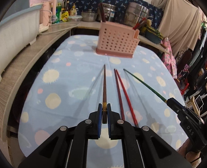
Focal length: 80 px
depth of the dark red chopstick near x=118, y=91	0.241 m
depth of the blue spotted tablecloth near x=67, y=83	0.228 m
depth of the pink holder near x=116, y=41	0.311 m
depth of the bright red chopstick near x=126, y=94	0.239 m
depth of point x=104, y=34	0.282 m
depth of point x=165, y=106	0.237 m
